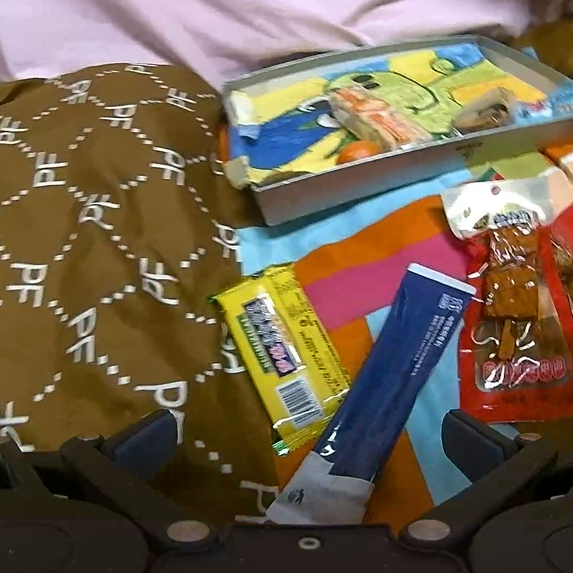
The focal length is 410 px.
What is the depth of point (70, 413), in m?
0.192
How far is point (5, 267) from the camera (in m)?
0.221
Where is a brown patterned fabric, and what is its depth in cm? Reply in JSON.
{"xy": [56, 239], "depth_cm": 24.6}
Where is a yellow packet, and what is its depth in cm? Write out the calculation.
Position in the image: (291, 358)
Endpoints: (249, 374), (327, 334)
Size in pixels = sqrt((327 - 249)**2 + (374 - 334)**2) = 88 px
Physical size ~ 4.9 cm
Depth = focal length * physical size / size in pixels = 410 * 4.9 / 88 = 22.8 cm
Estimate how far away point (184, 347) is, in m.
0.220
